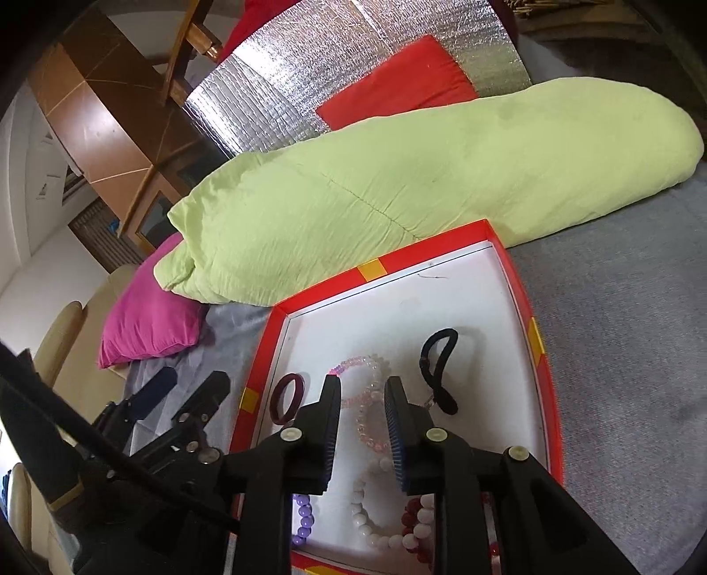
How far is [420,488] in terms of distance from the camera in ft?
0.23

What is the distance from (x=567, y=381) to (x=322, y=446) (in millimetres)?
149

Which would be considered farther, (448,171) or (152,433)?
(152,433)

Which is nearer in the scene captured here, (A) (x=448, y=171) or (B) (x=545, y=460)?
(B) (x=545, y=460)

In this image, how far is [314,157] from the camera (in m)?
0.26

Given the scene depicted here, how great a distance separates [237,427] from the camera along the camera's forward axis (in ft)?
0.78

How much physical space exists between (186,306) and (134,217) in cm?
67.6

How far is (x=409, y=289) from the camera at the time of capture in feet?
0.82

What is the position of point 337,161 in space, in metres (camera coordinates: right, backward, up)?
(-0.021, -0.244, 0.152)

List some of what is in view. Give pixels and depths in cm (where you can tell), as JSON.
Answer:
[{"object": "magenta pillow", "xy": [150, 301], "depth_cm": 46.0}, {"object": "maroon hair tie", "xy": [288, 397]}, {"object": "purple bead bracelet", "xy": [305, 517]}, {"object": "clear pink bead bracelet", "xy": [367, 400]}, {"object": "white bead bracelet", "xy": [376, 527]}, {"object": "charm", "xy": [438, 372], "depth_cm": 16.3}]

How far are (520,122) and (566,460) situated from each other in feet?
0.88

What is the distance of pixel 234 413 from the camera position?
299 millimetres

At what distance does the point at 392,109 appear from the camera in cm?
54.9

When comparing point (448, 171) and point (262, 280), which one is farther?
point (262, 280)

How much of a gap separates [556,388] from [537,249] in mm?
129

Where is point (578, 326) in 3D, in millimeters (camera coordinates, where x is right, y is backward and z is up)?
(151, -141, -10)

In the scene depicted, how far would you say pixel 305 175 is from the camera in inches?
10.16

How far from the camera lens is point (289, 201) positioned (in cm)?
26.7
